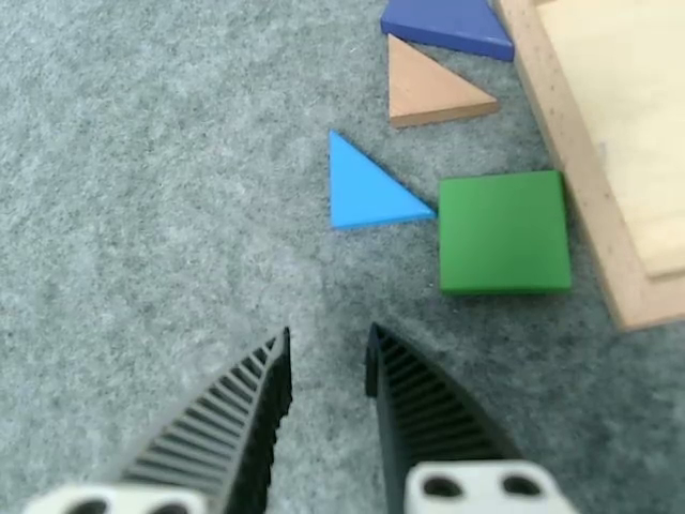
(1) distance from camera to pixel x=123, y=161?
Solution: 6.9 in
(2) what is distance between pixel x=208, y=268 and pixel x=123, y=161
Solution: 2.2 in
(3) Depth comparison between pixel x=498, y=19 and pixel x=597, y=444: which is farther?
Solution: pixel x=498, y=19
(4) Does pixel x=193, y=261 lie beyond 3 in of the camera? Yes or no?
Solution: yes
